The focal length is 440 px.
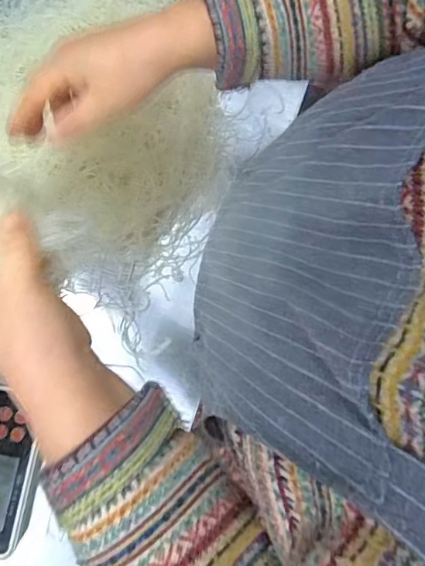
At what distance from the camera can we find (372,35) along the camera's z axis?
0.273m

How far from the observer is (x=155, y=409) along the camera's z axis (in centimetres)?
29.6

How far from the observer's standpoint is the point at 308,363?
0.226m

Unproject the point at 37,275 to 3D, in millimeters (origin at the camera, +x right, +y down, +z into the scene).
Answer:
(-106, -8, 258)

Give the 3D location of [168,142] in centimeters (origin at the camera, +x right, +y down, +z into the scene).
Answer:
(-5.1, -15.9, 45.7)

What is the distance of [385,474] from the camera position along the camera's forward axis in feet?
0.616

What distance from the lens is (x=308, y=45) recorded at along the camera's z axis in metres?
0.276

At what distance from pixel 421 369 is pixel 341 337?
0.102 ft

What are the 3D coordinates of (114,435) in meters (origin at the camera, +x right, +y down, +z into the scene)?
(-0.058, 0.074, 0.267)

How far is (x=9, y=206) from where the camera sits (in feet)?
0.834

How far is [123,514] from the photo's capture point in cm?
26.5

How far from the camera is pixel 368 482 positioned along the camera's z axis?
0.635ft

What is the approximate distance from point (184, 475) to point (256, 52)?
25.8 centimetres

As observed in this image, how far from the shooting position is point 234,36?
25.4 centimetres
